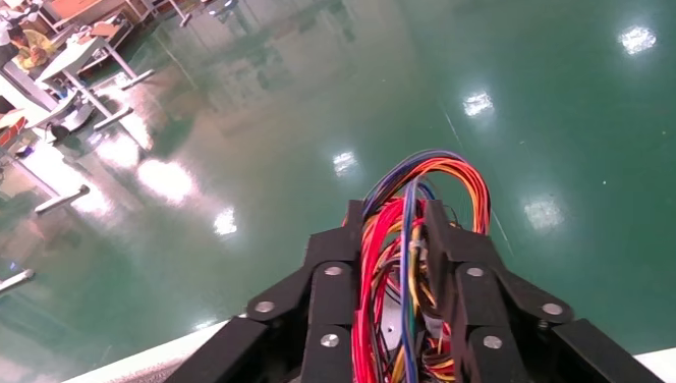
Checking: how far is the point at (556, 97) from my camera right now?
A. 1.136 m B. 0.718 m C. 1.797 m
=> C. 1.797 m
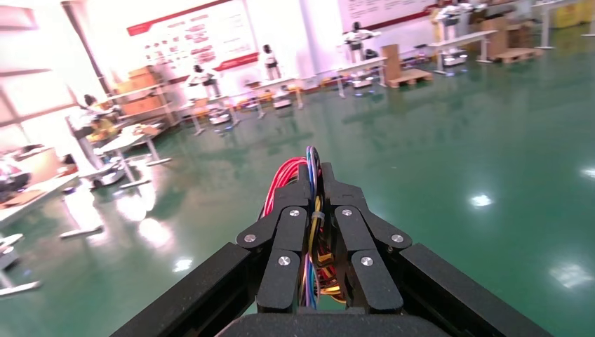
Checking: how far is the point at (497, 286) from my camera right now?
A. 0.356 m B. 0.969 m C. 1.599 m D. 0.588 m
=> C. 1.599 m
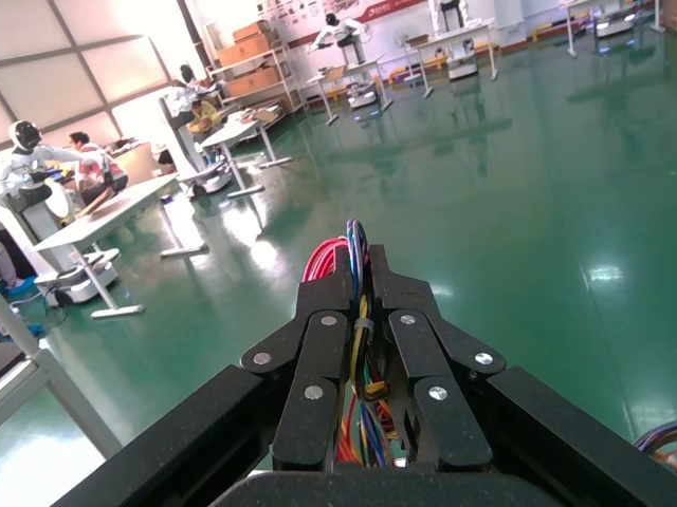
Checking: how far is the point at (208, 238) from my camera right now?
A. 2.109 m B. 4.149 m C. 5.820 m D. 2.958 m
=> B. 4.149 m
